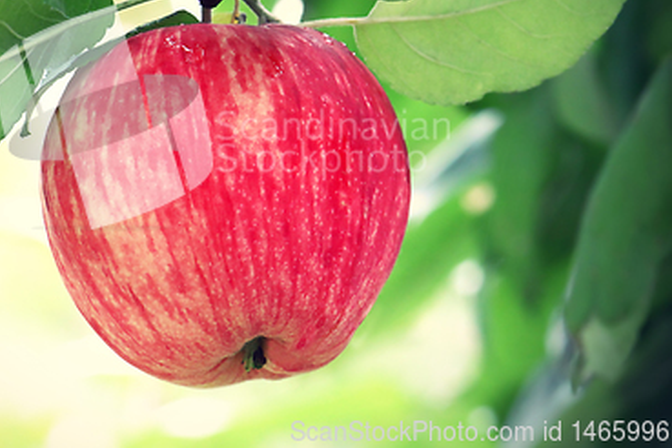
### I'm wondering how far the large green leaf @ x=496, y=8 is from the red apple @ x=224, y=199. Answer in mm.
Measured in 3D, the distance from the red apple @ x=224, y=199 to the large green leaf @ x=496, y=8 is 82 millimetres.

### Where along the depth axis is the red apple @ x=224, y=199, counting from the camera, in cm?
The distance from the camera to the red apple @ x=224, y=199 is 23.4 centimetres.

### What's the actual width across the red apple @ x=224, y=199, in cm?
For the red apple @ x=224, y=199, the width is 7.8 centimetres.

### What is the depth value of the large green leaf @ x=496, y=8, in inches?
Measured from the camera, the large green leaf @ x=496, y=8 is 10.5 inches away.

